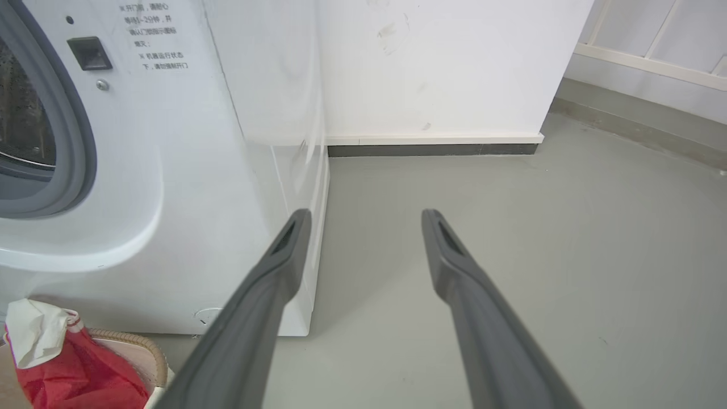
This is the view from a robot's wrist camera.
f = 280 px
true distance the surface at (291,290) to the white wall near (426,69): 0.781 m
